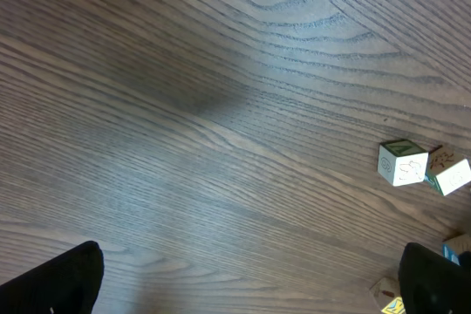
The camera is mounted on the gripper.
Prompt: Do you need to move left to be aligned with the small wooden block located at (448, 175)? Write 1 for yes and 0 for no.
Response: 0

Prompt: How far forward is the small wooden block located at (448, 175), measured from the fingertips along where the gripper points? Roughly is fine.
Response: Along the gripper's pointing direction, the small wooden block located at (448, 175) lies ahead of the fingertips by 156 millimetres.

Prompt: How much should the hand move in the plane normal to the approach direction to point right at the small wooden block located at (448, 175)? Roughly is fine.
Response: To center the small wooden block located at (448, 175) on the tool axis, the gripper moves 187 millimetres to the right and 57 millimetres down.

